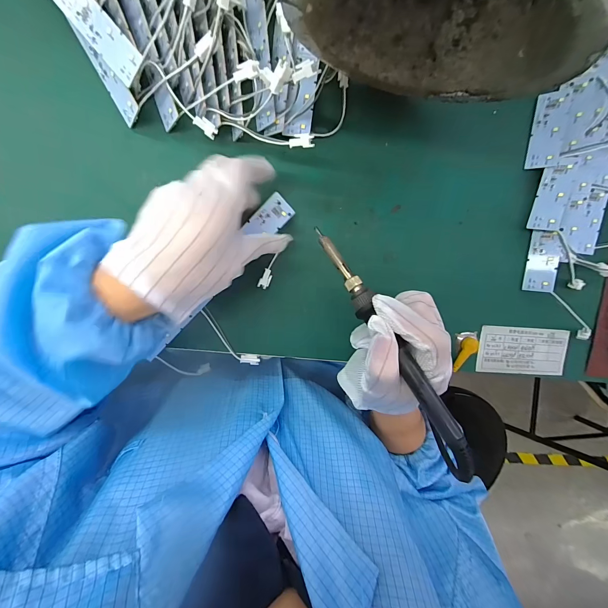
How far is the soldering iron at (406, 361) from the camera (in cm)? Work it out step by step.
Opposite edges: (318, 230), (471, 480)
Physical span across the view ≈ 21.0 cm
Span in the image = √((471 − 318)² + (480 − 230)²) = 293 px
Focal length ≈ 290 px
Depth = focal length × physical span / span in the image = 290 × 21.0 / 293 = 20.8 cm
